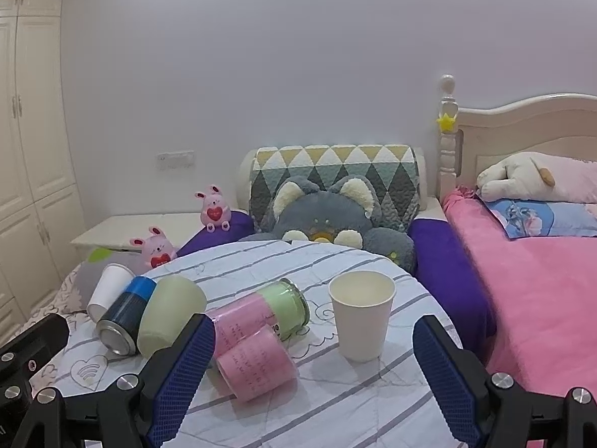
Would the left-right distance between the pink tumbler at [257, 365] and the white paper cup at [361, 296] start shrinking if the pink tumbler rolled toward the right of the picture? yes
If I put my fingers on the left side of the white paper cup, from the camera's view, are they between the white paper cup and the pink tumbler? yes
